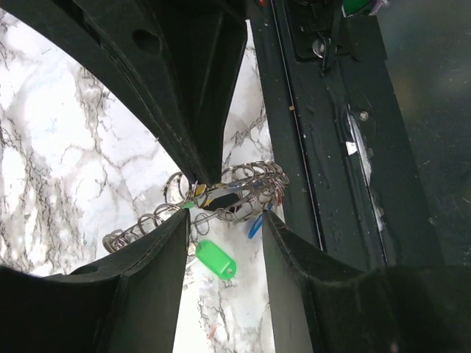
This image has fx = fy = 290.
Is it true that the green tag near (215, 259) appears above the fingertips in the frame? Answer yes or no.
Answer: No
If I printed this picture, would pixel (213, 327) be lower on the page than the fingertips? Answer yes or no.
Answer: Yes
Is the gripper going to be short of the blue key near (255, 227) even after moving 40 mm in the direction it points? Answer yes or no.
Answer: Yes
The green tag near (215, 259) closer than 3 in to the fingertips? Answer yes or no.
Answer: No
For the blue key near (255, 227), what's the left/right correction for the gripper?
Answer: 0.026 m to the right
